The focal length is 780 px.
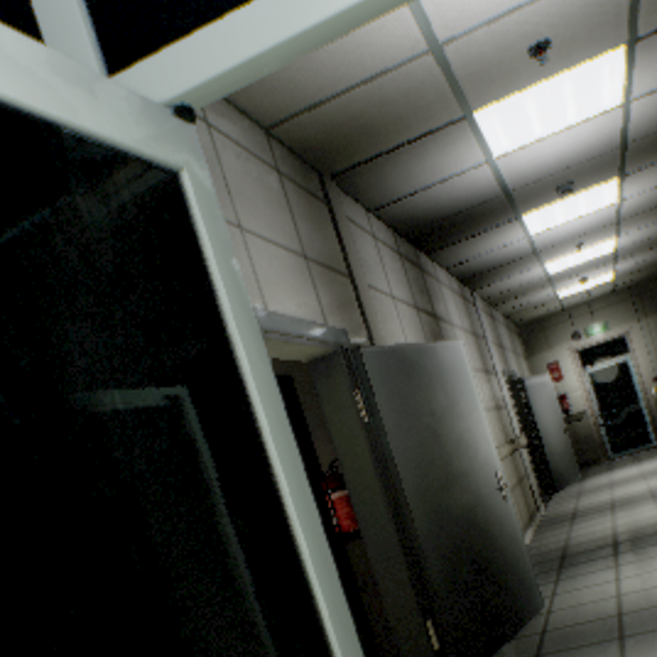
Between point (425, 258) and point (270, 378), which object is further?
point (425, 258)

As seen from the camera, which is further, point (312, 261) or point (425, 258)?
point (425, 258)

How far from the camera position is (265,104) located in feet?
14.2

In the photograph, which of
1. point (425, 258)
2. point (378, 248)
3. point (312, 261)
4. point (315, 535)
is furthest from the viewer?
point (425, 258)

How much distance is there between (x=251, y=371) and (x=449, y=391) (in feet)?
13.7

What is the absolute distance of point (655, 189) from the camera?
871 centimetres

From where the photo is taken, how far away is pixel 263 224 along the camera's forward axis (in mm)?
4099

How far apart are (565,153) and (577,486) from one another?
8.01 m

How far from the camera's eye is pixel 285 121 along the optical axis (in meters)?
4.61

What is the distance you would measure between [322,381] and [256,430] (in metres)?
3.32

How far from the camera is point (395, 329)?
604 centimetres

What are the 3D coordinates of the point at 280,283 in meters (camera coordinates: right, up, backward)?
(-0.23, 0.18, -4.02)

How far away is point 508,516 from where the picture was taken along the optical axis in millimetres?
5353

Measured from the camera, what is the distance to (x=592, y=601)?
17.0ft

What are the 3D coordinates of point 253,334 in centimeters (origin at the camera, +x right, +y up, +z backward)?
(-12, -2, -126)

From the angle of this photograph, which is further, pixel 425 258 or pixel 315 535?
pixel 425 258

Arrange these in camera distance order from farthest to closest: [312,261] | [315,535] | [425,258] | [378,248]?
[425,258] > [378,248] > [312,261] > [315,535]

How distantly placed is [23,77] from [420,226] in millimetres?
6451

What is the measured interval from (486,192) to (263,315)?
152 inches

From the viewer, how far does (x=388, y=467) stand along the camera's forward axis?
4423 millimetres

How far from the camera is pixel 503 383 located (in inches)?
448

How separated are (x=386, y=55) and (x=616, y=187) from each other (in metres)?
4.63

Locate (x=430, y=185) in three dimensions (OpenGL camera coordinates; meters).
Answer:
(0.78, 1.02, -6.31)
